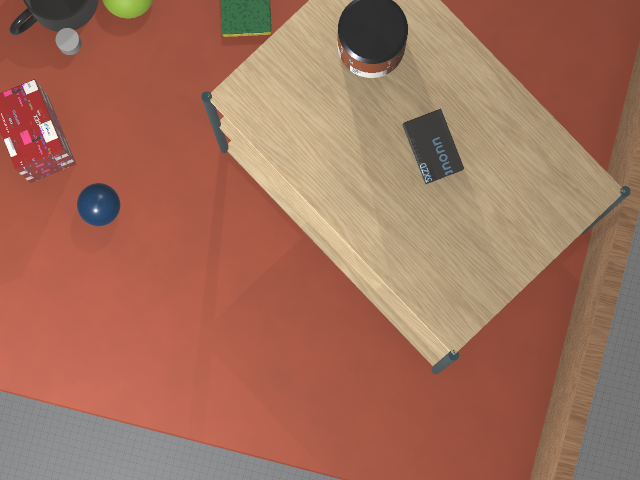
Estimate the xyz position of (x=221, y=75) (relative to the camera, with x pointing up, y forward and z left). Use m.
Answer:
(0.210, 3.272, 0.126)

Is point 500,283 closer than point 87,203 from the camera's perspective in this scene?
Yes

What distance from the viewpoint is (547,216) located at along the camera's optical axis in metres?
2.779

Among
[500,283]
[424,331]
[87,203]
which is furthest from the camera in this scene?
[87,203]

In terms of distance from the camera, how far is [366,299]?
127.86 inches

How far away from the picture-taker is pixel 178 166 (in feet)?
10.705

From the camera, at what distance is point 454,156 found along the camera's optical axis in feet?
9.059

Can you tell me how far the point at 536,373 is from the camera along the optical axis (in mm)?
3239

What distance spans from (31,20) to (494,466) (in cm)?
81.5

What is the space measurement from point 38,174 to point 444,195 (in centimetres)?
65.6

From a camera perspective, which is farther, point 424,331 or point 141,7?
point 141,7

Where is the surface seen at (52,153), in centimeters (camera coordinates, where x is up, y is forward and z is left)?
(10.5, 310.4, 32.5)

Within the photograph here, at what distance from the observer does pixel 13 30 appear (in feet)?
10.538

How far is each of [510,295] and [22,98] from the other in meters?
0.700

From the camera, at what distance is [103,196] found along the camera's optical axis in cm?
320.7

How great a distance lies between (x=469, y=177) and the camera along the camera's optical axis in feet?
9.130

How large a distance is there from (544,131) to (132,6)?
674 mm
